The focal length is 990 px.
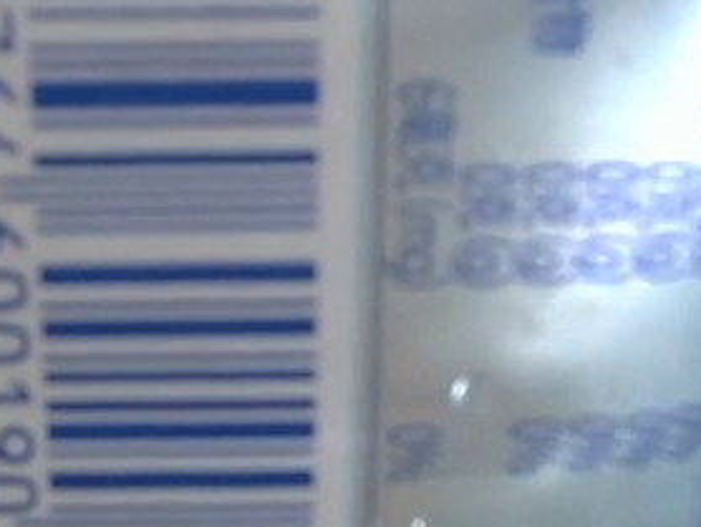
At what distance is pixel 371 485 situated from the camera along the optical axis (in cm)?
4.6

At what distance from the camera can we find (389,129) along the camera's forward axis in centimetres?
4.5

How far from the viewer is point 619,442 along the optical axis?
0.159ft

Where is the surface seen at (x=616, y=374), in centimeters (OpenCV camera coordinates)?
(1.2, 0.5, 4.8)

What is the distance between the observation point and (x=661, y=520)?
4.9 cm

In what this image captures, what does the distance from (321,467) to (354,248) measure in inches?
0.41

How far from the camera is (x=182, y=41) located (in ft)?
0.140

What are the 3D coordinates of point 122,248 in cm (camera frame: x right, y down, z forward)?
(-1.0, -0.1, 4.3)

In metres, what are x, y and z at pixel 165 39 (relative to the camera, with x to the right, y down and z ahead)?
(-0.008, -0.010, 0.043)

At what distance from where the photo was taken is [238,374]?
1.75 inches

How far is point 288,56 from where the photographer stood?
4.4 centimetres

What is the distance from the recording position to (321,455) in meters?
0.046

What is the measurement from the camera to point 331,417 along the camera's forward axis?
0.150 feet
